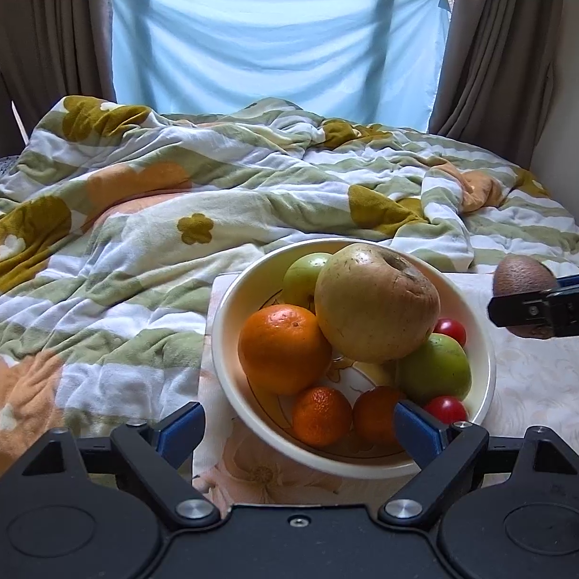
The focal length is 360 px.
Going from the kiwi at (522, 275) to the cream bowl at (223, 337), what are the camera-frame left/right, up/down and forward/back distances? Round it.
7 inches left, 1 inch down, 2 inches forward

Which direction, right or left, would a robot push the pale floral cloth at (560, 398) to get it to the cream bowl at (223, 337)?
Left

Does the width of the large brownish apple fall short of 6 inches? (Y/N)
Y

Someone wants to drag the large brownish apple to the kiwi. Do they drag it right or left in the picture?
Right

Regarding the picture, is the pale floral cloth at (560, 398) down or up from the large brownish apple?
Down

